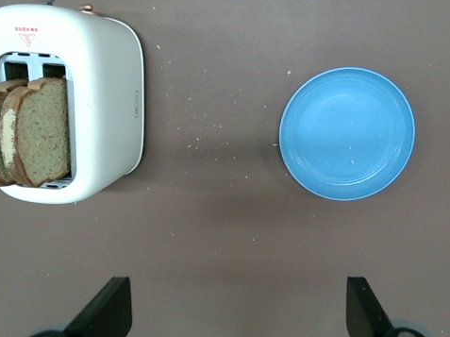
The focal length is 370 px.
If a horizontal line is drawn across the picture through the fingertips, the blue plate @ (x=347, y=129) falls above it.
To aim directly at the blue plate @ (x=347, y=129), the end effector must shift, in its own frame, up.
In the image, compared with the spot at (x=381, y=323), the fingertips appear higher.
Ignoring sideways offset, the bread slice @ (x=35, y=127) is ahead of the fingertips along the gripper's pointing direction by 20.2 cm.
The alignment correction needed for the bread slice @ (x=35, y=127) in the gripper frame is 21.7 cm left and 6.2 cm up.
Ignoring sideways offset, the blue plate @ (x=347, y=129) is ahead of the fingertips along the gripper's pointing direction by 39.3 cm.
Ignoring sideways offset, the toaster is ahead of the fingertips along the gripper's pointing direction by 23.0 cm.
